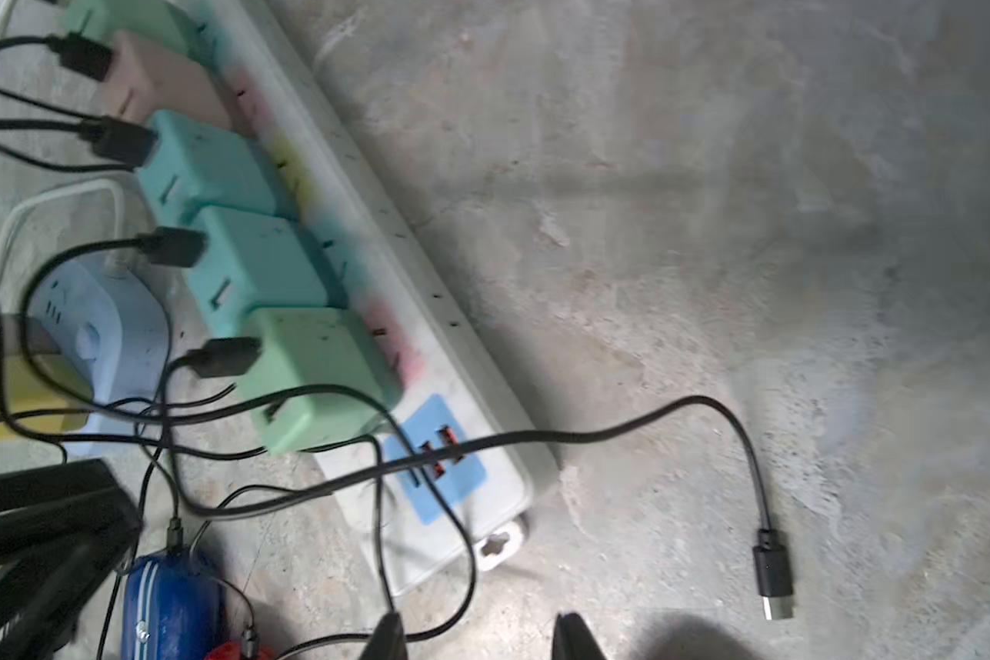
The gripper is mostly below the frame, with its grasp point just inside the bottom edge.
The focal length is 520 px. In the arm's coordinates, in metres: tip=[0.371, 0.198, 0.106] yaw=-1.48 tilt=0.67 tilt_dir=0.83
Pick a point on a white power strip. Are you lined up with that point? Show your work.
White power strip: pixel (438, 277)
Spot straight below the gripper: (610, 504)
Error right in the picture ≈ -0.071 m
Error up in the picture ≈ 0.081 m
Picture right, in the arm's axes = (cos(yaw), sin(yaw)) = (cos(-1.48), sin(-1.48)) = (0.091, -0.996)
Picture up, in the arm's axes = (-sin(yaw), cos(yaw)) = (0.996, 0.091)
Move = error right * picture right + error up * picture up = -0.071 * (0.091, -0.996) + 0.081 * (0.996, 0.091) = (0.074, 0.078) m
New position = tip + move = (0.371, 0.198) + (0.074, 0.078) = (0.445, 0.276) m
Length of the move = sqrt(0.074^2 + 0.078^2) = 0.108 m
Lined up (within 0.02 m)? 0.108 >= 0.02, so no
